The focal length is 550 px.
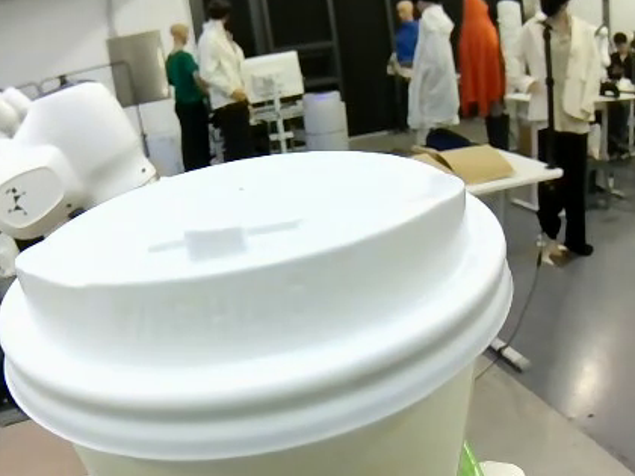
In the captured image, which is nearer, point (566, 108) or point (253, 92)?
point (566, 108)

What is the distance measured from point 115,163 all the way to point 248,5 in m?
6.383

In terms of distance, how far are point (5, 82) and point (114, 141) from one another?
6.017 meters

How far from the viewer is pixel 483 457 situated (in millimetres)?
1781

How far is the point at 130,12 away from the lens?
5.705m

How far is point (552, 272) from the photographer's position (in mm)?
3082

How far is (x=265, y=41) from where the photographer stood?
6453mm

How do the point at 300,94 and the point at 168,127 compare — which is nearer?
the point at 300,94

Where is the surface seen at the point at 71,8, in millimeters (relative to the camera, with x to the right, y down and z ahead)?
(-2680, -2653, 5410)

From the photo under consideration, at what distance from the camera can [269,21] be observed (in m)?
6.409

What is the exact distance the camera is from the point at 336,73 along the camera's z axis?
6.942m

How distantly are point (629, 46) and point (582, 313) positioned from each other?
167.82 inches

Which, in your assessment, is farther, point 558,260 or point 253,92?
point 253,92

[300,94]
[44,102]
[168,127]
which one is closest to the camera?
[44,102]

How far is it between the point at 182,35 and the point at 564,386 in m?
4.106

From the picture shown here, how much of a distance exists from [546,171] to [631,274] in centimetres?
145.5

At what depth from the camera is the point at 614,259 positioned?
10.373 ft

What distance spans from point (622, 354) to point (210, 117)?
136.22 inches

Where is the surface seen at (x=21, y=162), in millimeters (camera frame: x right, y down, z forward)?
(-271, -75, 456)

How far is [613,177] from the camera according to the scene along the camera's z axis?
478.3 cm

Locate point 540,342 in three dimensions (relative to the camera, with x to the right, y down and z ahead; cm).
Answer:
(106.1, 47.1, 242.9)

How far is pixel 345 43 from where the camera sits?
271.56 inches

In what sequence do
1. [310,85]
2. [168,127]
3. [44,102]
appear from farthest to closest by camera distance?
[310,85], [168,127], [44,102]
